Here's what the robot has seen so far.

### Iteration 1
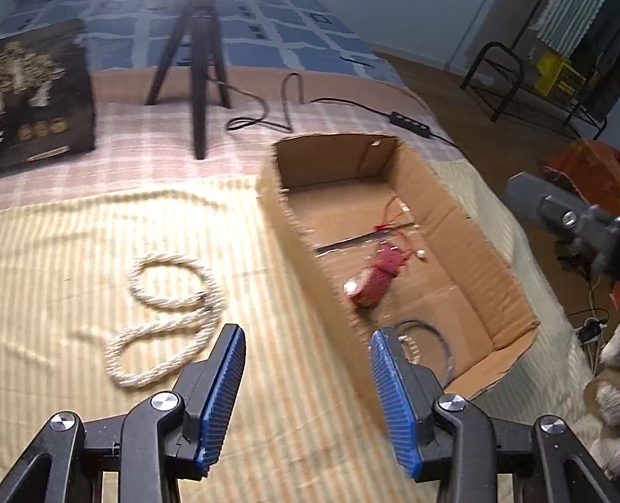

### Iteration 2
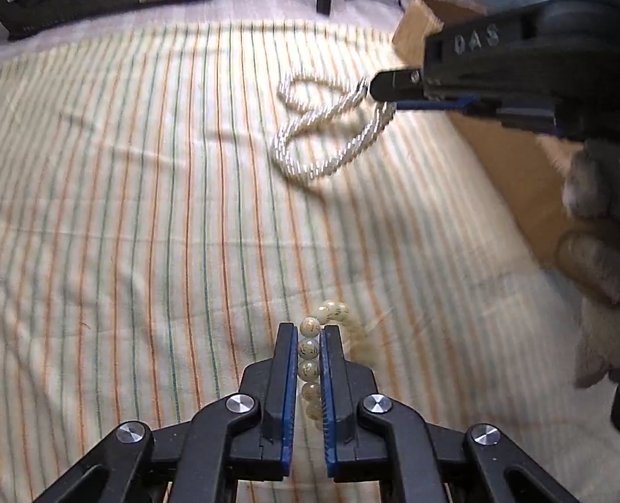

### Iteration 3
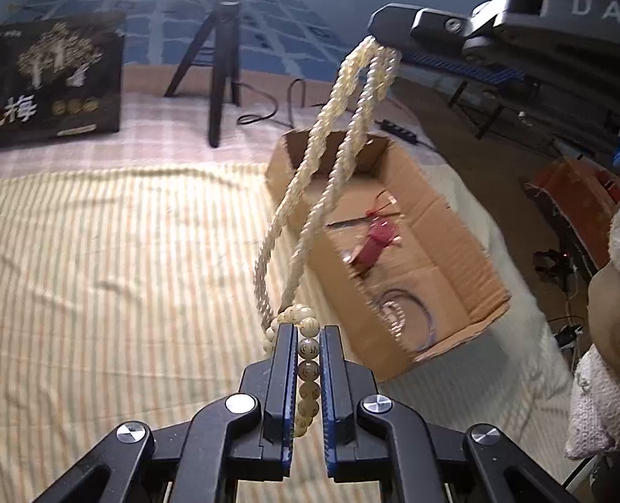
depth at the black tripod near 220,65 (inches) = 14
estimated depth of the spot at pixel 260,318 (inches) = 11
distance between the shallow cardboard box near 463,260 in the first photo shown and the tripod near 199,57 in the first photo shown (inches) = 13
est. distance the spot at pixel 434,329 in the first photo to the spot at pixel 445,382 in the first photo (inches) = 2
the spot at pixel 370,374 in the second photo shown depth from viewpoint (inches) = 4
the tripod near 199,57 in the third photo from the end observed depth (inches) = 12
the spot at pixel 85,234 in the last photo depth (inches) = 11
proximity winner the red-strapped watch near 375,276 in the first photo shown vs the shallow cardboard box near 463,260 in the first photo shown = red-strapped watch
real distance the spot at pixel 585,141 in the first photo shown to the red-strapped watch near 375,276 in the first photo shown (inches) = 65
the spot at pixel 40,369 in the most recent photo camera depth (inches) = 8
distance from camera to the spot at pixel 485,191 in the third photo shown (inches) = 54
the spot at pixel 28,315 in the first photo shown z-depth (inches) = 8
